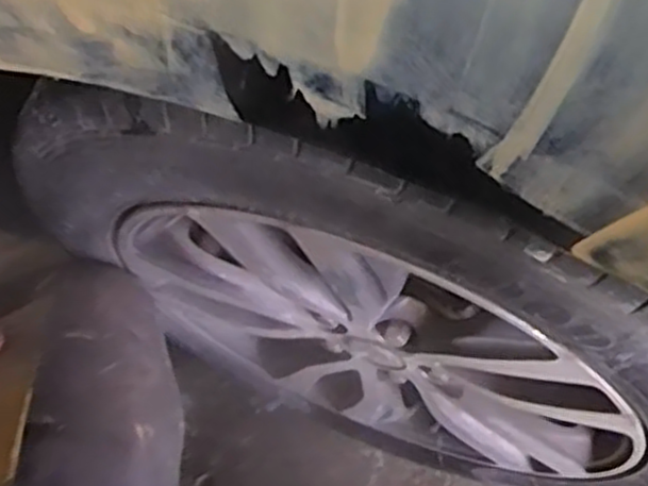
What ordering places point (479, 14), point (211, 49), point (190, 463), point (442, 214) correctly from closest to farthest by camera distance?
1. point (479, 14)
2. point (211, 49)
3. point (442, 214)
4. point (190, 463)

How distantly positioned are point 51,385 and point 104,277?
12.0 cm

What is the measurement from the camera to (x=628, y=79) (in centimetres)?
21.7

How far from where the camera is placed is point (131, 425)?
2.039ft

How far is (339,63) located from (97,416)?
1.385 feet

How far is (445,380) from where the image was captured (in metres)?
0.642

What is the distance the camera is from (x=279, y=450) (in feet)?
3.087

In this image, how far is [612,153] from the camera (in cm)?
24.0

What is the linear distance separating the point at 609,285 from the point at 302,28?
0.213 meters

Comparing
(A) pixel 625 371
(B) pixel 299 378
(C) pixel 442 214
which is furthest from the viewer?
(B) pixel 299 378

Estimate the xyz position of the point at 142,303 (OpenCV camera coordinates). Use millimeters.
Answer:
(-148, 50, 680)

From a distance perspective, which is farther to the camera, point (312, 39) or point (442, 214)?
point (442, 214)

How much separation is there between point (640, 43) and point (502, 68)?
4.0cm

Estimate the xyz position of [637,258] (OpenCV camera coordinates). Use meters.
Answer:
(0.113, 0.006, 0.280)

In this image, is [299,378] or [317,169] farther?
[299,378]

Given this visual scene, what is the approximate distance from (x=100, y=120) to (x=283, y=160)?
0.410 feet

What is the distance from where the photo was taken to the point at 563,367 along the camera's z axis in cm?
47.8

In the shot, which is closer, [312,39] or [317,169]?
[312,39]

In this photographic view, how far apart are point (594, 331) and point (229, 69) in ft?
0.772

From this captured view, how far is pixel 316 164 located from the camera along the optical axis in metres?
0.398

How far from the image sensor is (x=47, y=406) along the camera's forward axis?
1.921 feet

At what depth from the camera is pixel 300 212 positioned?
0.445 m

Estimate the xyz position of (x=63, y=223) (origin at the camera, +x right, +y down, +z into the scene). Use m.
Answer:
(-0.194, -0.014, 0.632)
